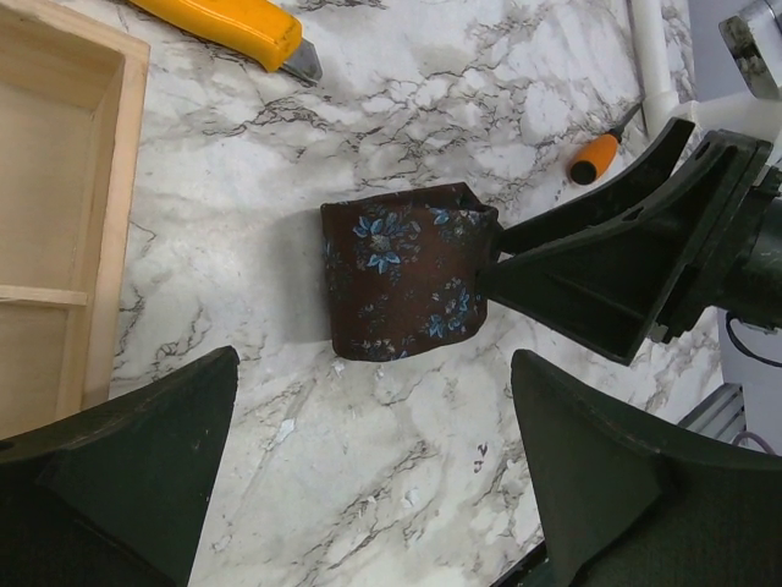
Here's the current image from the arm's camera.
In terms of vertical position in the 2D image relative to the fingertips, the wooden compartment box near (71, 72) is further up.
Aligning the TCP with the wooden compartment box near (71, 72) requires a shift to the left.
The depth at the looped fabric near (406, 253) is 20.7 centimeters.
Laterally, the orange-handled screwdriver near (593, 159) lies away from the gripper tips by 17.2 centimeters right.
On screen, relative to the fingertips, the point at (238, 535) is lower.
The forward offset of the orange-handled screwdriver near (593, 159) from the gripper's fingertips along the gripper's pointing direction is 26.2 centimeters.
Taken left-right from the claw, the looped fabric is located 1.2 centimeters right.
